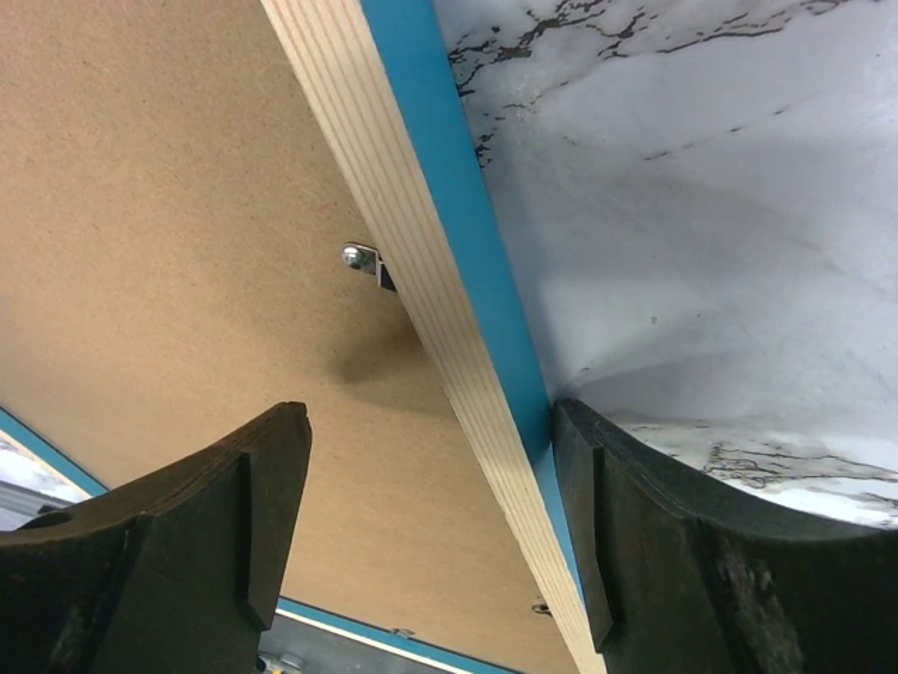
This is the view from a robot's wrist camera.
[request] Do you know how far the fingertips are from the blue strip at (403,24) (mm)?
[reply] 94 millimetres.
